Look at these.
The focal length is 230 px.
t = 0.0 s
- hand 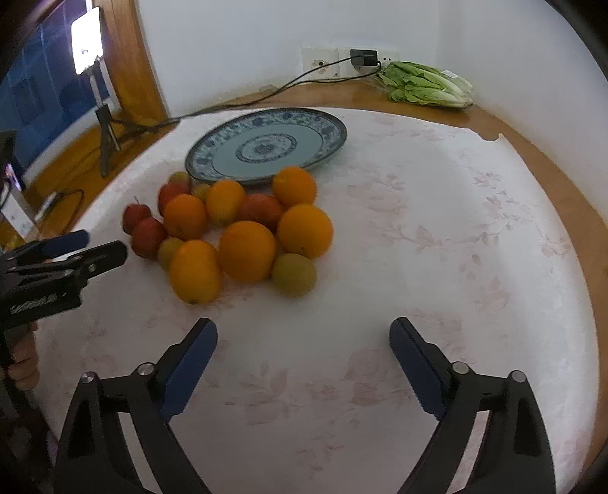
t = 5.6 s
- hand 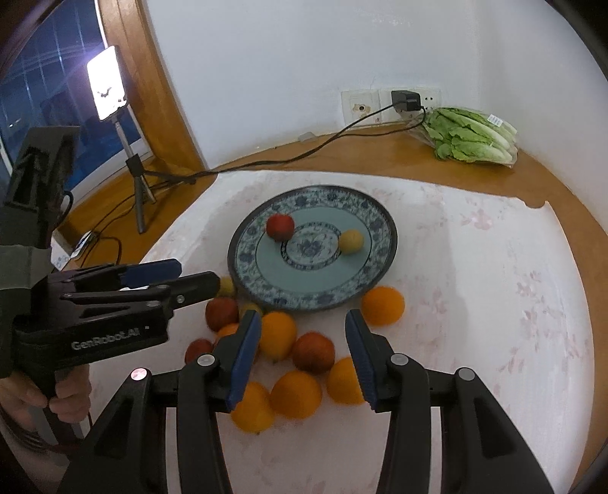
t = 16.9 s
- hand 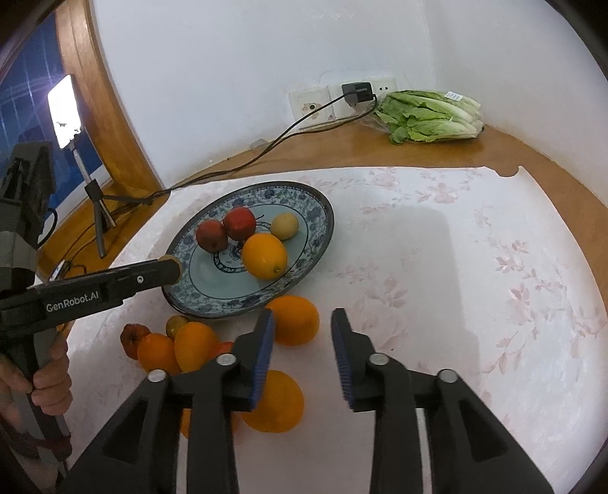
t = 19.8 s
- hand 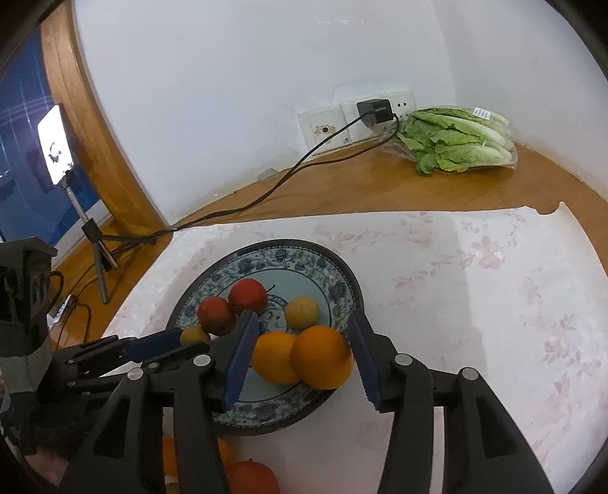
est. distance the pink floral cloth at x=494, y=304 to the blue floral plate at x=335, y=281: 12.7 cm
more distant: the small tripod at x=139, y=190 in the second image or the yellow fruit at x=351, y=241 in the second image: The small tripod
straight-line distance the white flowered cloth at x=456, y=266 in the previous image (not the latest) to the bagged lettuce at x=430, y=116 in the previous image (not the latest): 29.1 cm
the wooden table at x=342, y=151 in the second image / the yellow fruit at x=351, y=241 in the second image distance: 25.5 cm
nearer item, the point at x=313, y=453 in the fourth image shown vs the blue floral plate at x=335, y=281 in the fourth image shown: The point at x=313, y=453 in the fourth image shown
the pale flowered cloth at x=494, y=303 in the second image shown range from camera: 16.0 cm
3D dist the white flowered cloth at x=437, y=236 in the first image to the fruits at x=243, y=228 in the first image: 13.2 cm
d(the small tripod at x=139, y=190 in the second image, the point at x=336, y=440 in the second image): 49.5 cm
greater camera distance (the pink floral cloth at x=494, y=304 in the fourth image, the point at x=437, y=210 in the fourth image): The point at x=437, y=210 in the fourth image
